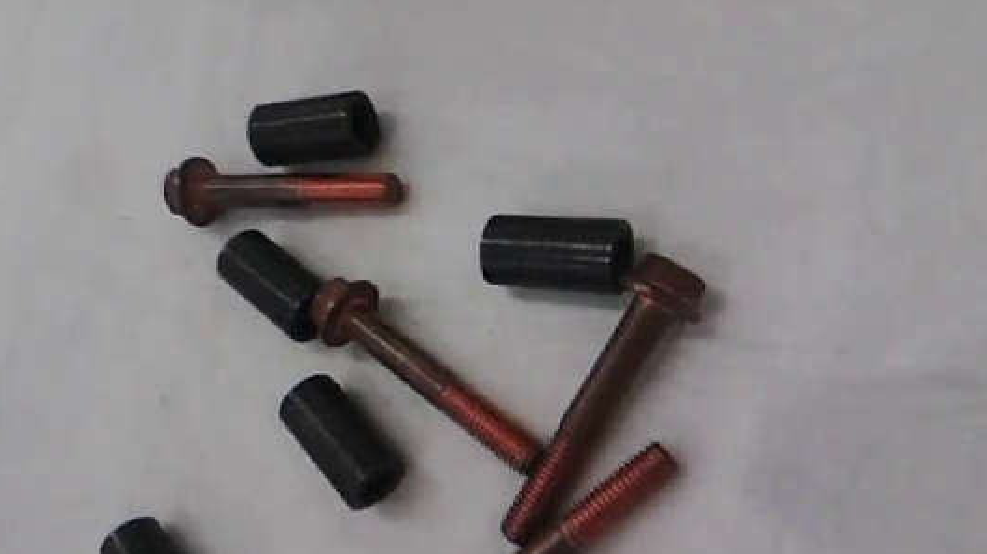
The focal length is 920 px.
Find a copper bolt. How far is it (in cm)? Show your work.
Position in the image: (668, 297)
Endpoints: (546, 523), (681, 267)
Size in pixels = sqrt((681 - 546)**2 + (523 - 267)**2) = 289 px
Actual size ~ 6.4 cm
Depth = focal length * actual size / size in pixels = 920 * 6.4 / 289 = 20.4 cm
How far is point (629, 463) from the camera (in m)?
0.198
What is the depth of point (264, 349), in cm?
25.8
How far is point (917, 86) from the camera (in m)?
0.194
